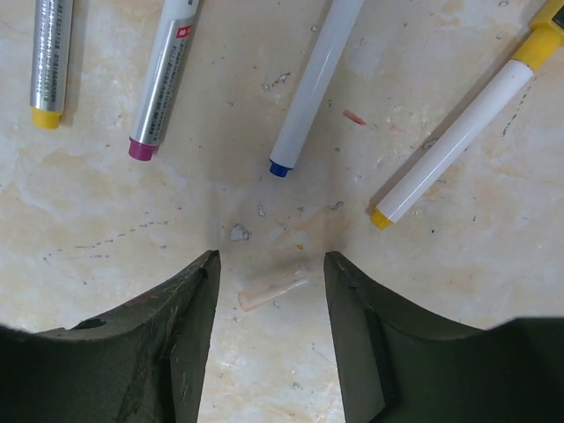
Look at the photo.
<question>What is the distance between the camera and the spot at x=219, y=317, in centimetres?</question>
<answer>16.8 centimetres</answer>
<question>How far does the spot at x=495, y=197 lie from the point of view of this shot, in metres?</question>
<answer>0.135 metres</answer>
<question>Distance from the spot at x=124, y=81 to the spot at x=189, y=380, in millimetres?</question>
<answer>110 millimetres</answer>
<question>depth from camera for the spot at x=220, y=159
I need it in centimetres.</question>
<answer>13.9 centimetres</answer>
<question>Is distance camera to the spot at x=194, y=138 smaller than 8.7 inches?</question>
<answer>Yes</answer>
